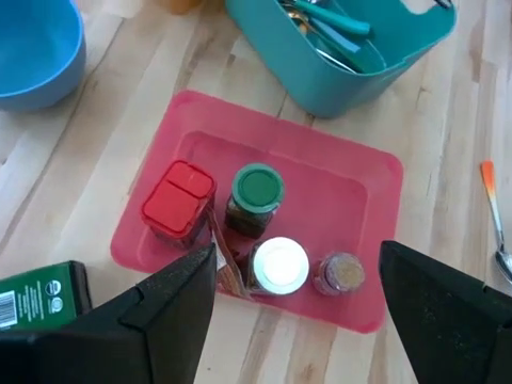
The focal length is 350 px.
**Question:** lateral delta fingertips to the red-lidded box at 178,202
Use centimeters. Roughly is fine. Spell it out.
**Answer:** left by nine centimetres

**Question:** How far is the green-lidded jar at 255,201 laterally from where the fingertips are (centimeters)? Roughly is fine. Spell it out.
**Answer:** left by two centimetres

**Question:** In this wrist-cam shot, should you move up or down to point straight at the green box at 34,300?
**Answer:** down

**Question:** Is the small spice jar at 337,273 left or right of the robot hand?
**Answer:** right

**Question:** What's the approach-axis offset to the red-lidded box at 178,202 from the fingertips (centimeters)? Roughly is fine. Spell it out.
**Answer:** eighteen centimetres

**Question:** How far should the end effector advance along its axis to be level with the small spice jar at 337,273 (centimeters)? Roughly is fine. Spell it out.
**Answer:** nineteen centimetres

